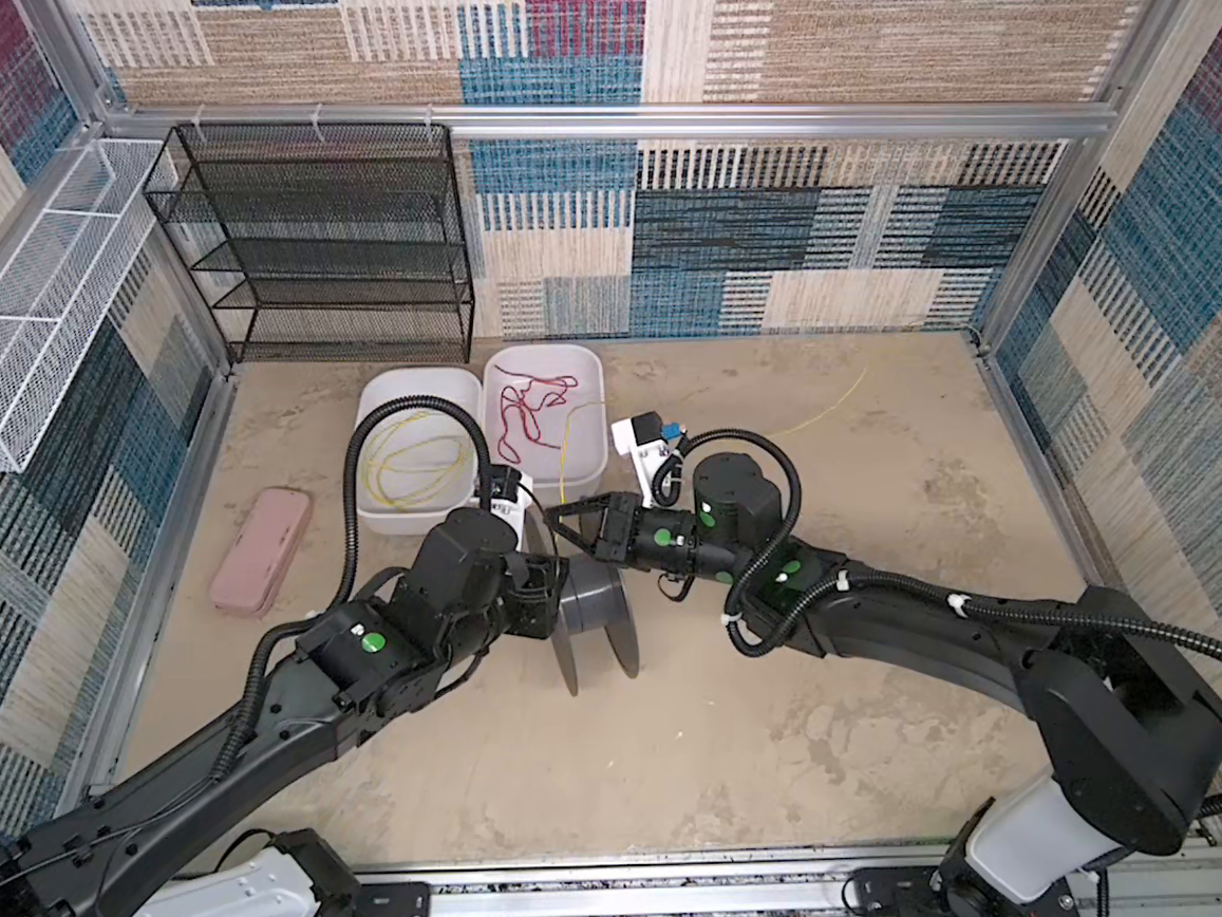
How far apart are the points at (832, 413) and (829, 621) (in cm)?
48.0
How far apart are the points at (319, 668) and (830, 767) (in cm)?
57.1
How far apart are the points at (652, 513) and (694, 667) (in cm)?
27.4
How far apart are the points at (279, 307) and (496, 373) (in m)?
0.35
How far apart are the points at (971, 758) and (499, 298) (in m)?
0.84
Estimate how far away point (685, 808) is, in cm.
81.0
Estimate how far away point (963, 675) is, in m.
0.54
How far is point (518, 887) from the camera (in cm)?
77.5
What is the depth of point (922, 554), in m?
1.01
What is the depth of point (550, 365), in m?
1.14
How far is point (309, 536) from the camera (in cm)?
102.0
